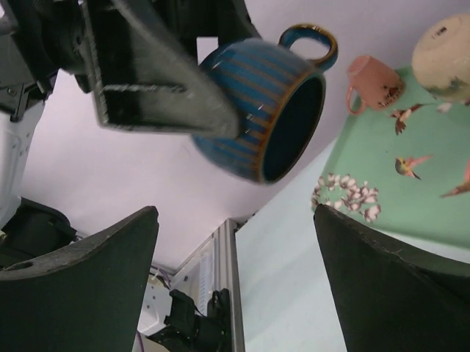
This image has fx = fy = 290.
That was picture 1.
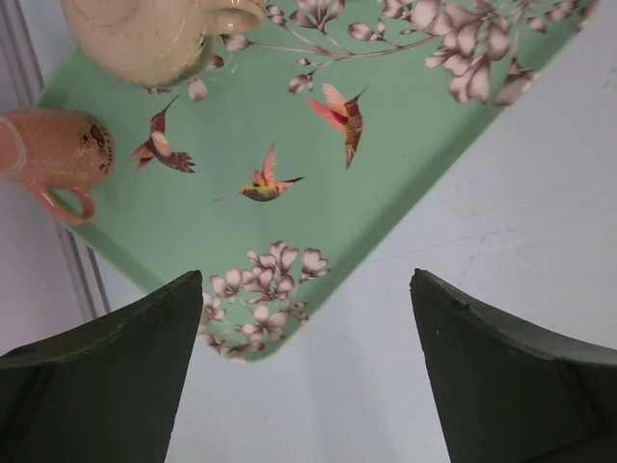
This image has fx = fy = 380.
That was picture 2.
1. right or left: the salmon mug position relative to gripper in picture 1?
Right
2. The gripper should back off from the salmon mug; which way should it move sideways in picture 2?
Right
